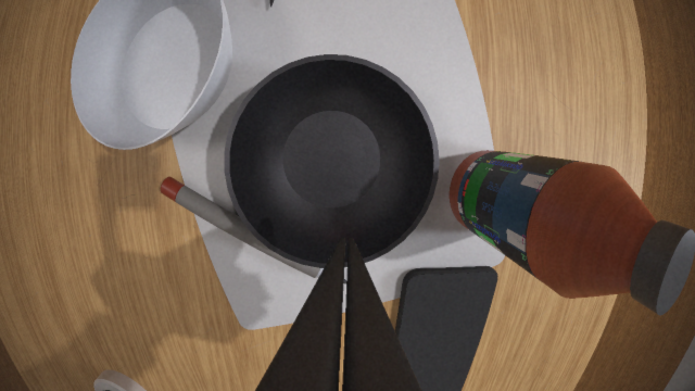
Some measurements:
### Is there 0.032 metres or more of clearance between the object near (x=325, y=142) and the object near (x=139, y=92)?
No.

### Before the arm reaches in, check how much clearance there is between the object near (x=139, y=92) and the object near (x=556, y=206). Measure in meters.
0.151 metres.

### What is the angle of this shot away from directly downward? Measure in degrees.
11 degrees.

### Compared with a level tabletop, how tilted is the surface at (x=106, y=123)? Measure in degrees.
77 degrees.

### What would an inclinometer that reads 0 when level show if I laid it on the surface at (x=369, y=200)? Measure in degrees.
35 degrees.

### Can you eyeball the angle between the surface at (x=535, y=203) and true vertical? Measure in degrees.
1 degree.

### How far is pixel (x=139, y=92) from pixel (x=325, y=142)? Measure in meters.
0.139 metres.

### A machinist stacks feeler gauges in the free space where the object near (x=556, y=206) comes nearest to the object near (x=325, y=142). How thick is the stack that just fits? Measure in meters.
0.026 metres.

